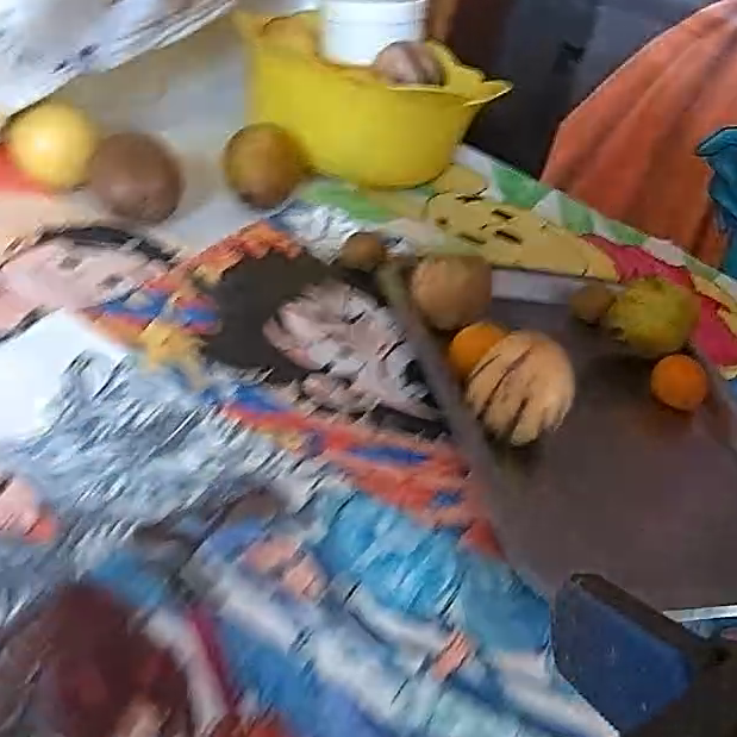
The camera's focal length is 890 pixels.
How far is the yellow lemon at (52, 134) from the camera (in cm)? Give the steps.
Real size ≈ 5.1 cm
Edge pixels: (36, 182), (63, 103)
Size in pixels = √((63 − 36)² + (182 − 103)²) = 83 px
Depth = focal length × real size ÷ size in pixels = 890 × 5.1 ÷ 83 = 54.7 cm
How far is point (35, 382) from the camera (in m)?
0.35
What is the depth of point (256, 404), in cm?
38.5
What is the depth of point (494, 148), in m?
0.99
